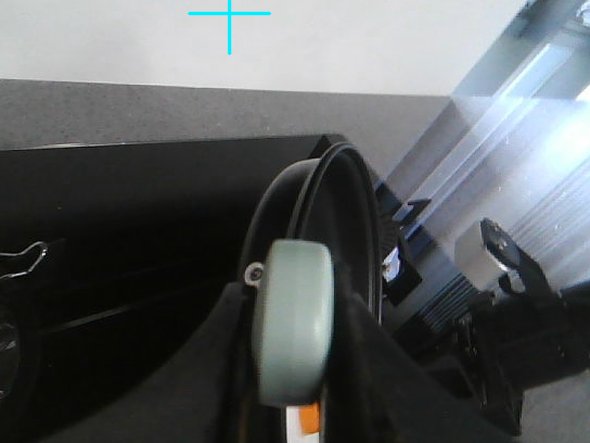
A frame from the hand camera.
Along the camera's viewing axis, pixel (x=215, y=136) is 64 centimeters out.
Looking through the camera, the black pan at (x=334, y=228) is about 26 centimeters away.
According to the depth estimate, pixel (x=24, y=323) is 37 centimeters from the camera.
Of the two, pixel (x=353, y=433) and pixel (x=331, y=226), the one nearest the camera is pixel (x=353, y=433).
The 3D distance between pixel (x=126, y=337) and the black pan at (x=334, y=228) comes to 22 centimeters.
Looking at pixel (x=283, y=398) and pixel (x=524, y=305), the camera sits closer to pixel (x=283, y=398).
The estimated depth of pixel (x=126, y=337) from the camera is 41 centimeters.
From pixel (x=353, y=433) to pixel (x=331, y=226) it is 18 centimeters.
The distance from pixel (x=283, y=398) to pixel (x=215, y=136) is 57 centimeters.
